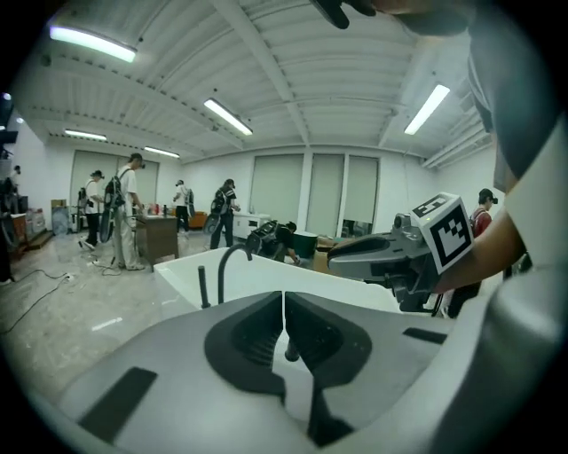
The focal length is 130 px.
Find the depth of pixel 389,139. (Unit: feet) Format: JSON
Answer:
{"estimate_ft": 7.6}
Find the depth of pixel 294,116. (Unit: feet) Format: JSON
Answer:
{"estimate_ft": 6.9}
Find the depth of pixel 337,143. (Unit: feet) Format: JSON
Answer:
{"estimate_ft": 9.4}
